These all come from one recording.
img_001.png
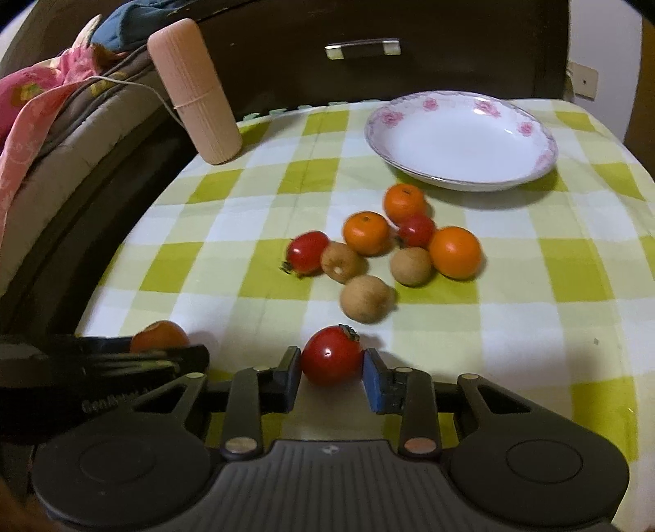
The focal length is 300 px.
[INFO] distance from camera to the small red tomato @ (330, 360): 131 mm
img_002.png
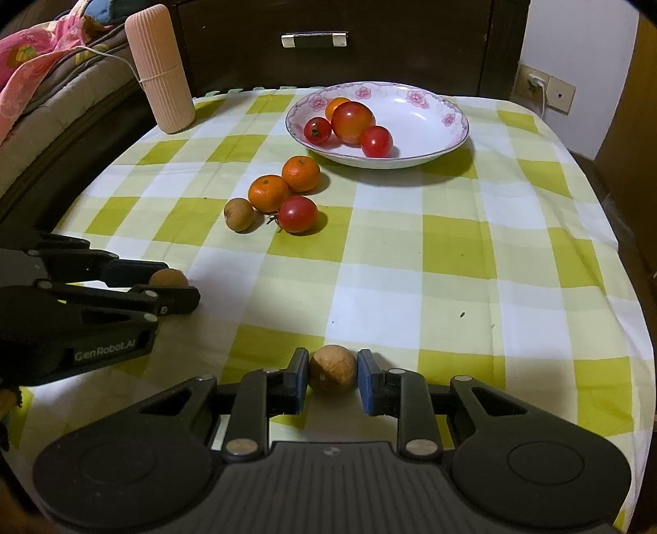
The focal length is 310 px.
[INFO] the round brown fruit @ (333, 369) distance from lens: 135 mm
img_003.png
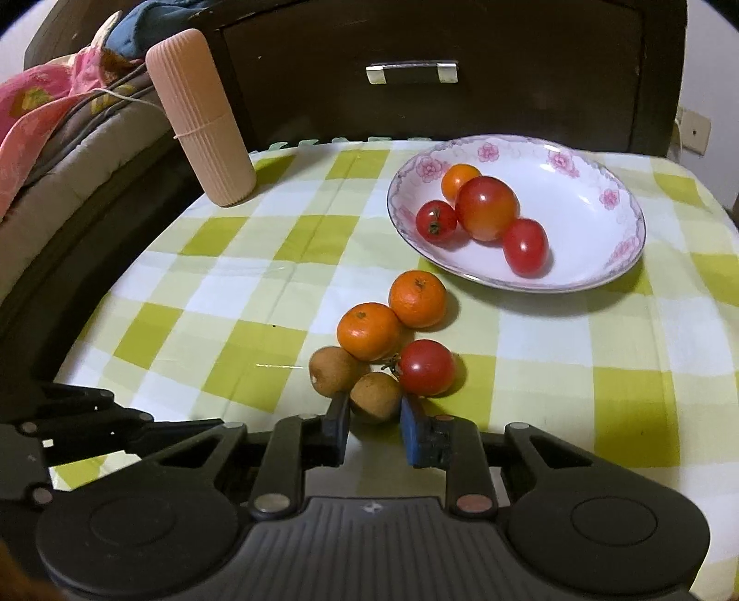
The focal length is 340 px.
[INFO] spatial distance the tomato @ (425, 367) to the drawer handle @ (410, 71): 281 mm
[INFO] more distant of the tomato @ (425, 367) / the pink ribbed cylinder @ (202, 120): the pink ribbed cylinder
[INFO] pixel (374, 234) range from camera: 256 mm
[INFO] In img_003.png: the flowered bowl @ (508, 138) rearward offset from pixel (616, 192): 57 mm
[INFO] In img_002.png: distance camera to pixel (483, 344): 171 mm
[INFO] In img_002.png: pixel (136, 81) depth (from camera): 344 mm
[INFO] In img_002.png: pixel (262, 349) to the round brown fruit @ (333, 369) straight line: 64 mm
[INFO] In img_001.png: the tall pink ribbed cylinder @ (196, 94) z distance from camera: 260 mm
